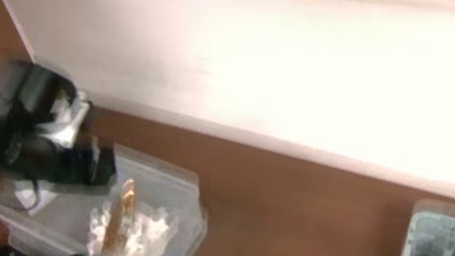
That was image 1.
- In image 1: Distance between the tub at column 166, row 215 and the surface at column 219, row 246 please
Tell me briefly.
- About 125 mm apart.
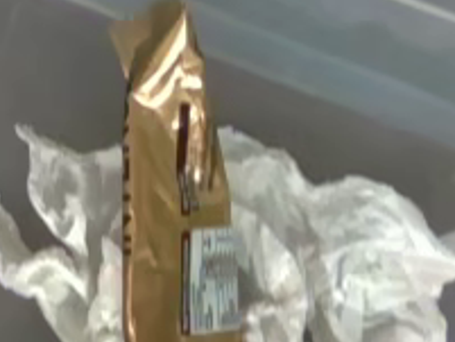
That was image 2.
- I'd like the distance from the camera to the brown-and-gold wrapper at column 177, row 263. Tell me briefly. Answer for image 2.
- Its depth is about 214 mm.
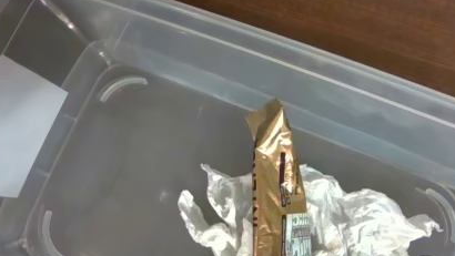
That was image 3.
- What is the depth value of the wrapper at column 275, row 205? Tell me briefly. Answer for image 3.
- Estimated at 208 mm.
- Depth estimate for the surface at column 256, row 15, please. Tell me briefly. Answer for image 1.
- I'd estimate 743 mm.
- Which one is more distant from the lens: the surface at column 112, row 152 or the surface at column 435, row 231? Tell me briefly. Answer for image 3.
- It's the surface at column 112, row 152.
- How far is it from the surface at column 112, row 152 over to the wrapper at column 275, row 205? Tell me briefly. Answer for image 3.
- approx 136 mm
